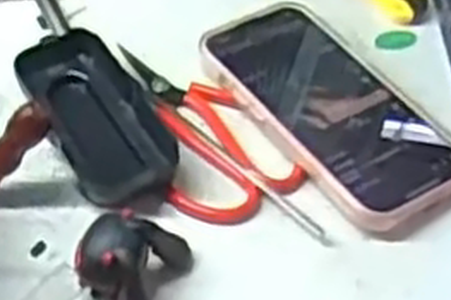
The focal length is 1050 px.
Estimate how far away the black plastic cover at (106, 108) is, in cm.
55.3
